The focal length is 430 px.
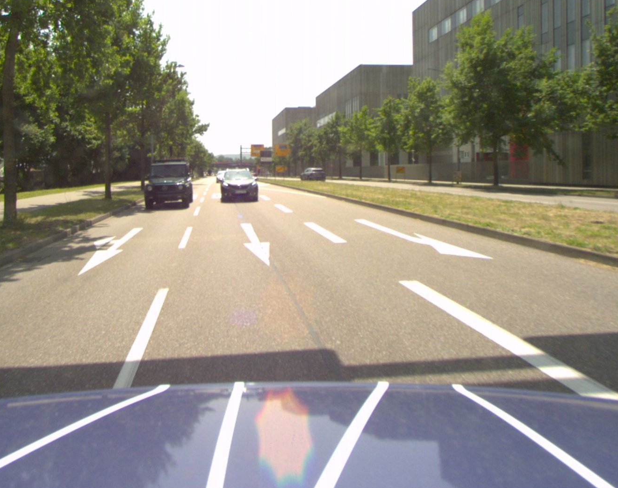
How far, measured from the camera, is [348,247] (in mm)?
8933

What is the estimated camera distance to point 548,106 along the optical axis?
2770cm

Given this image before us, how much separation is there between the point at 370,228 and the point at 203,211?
7.49 m

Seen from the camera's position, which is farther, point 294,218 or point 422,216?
point 294,218

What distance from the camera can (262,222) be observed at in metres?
12.6

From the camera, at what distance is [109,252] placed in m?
8.61

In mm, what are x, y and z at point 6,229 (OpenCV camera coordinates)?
(-7957, -304, 10107)

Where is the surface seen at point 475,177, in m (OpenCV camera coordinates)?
(17.15, -7.44, 48.52)

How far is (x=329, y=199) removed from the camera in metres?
20.3

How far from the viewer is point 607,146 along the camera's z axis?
33321mm

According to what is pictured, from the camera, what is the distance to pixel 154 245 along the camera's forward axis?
9286 millimetres

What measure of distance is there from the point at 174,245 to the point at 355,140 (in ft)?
181

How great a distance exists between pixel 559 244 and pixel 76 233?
1048 centimetres

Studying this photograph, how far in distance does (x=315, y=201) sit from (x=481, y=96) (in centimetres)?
1709

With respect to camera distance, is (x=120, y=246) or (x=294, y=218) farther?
(x=294, y=218)

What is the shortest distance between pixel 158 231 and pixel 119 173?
63109 mm

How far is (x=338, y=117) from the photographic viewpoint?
2729 inches

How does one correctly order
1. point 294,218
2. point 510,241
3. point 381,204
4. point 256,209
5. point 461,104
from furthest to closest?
point 461,104
point 256,209
point 381,204
point 294,218
point 510,241

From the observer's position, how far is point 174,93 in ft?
93.0

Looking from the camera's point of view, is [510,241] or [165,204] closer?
[510,241]

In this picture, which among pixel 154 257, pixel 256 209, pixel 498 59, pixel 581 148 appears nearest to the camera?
pixel 154 257

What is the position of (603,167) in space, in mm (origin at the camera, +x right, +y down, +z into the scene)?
(20511, -5849, 33894)

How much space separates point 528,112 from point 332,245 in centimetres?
3111
